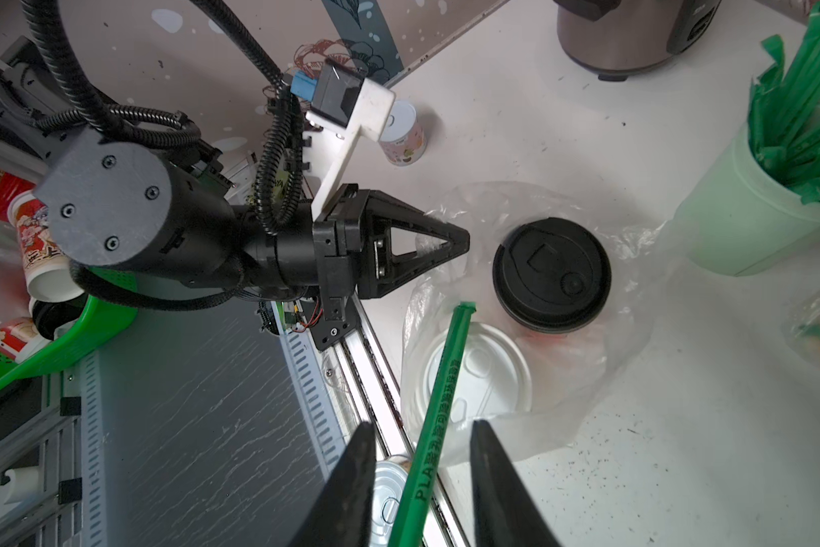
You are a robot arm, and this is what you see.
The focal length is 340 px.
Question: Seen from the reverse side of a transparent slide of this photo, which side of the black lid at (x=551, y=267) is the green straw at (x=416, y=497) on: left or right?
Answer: Right

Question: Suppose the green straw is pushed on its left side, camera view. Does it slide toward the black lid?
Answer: Yes

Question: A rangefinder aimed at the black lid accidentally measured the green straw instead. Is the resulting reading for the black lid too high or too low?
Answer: Too low

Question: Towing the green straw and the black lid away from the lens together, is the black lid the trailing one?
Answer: No

